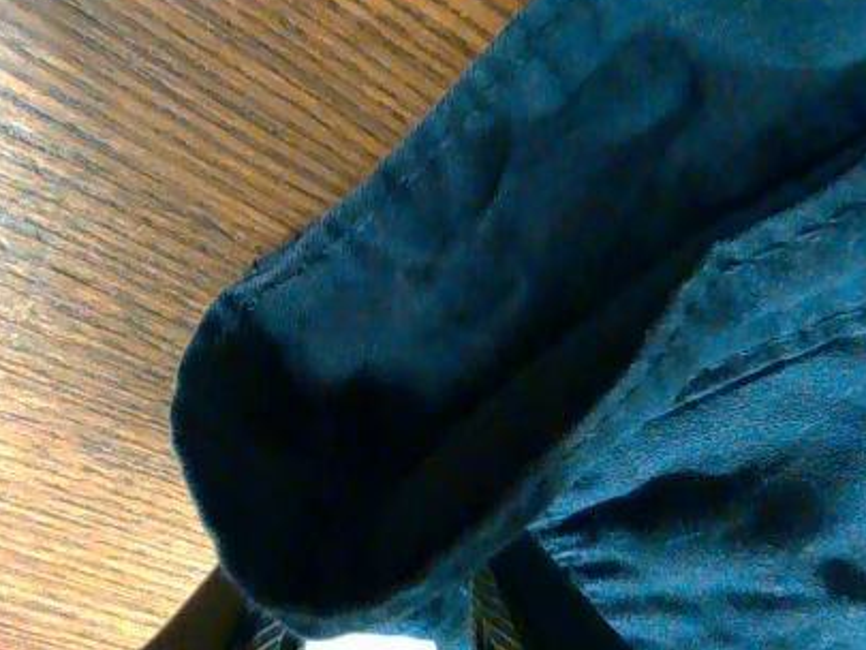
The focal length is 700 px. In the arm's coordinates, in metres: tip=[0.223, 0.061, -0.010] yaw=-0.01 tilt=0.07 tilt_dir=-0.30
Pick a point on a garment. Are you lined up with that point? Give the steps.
Garment: pixel (663, 334)
Where the gripper would land: (386, 510)
Gap right in the picture ≈ 0.033 m
Gap up in the picture ≈ 0.030 m
Picture right, in the arm's axes = (cos(yaw), sin(yaw)) = (cos(-0.01), sin(-0.01)) = (1.000, -0.010)
Picture up, in the arm's axes = (-sin(yaw), cos(yaw)) = (0.010, 1.000)
Move = gap right × picture right + gap up × picture up = 0.033 × (1.000, -0.010) + 0.030 × (0.010, 1.000) = (0.033, 0.030) m
Target = tip + move = (0.223, 0.061) + (0.033, 0.030) = (0.256, 0.091) m
Length of the move = √(0.033² + 0.030²) = 0.045 m
Lined up (within 0.02 m)? 0.045 ≥ 0.02, so no
